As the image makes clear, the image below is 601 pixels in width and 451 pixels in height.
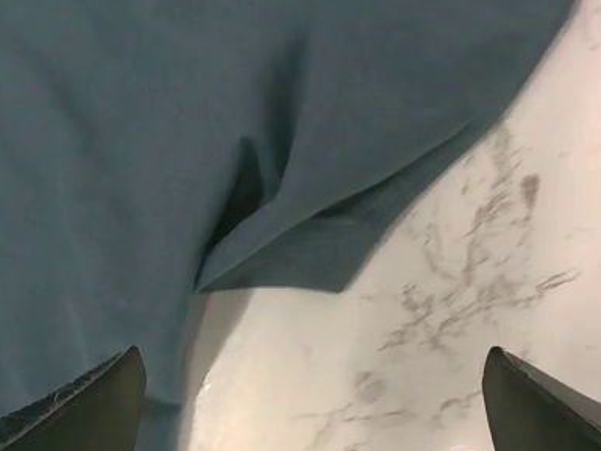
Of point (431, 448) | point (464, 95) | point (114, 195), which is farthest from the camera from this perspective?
point (114, 195)

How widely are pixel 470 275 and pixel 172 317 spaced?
0.424ft

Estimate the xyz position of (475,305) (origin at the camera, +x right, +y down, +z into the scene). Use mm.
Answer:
(73, 33, 251)

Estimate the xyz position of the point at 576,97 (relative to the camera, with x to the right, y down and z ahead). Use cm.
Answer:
(11.7, -5.4, 25.9)

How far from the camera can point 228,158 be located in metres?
0.28

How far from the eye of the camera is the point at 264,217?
25.9cm

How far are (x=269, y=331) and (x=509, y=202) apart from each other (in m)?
0.12

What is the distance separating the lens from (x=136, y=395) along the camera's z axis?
14.3 cm

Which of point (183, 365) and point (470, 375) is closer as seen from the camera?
point (470, 375)

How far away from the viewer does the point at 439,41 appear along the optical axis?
273 millimetres

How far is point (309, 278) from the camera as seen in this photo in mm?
264

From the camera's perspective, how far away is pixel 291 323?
26.4 centimetres

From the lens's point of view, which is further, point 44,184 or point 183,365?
point 44,184

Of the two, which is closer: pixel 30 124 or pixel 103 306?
pixel 103 306

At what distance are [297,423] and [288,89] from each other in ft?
0.49

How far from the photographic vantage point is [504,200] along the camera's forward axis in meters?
0.26

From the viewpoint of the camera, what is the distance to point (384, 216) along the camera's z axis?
26.3 centimetres

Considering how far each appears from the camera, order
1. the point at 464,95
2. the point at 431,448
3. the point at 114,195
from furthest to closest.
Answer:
the point at 114,195 > the point at 464,95 > the point at 431,448

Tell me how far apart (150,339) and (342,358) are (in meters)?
0.09

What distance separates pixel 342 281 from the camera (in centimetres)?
26.2

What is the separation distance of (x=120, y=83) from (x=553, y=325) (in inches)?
8.80

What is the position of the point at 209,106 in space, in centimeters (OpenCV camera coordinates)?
(-4.1, -5.4, 28.7)

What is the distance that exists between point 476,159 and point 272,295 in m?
0.11
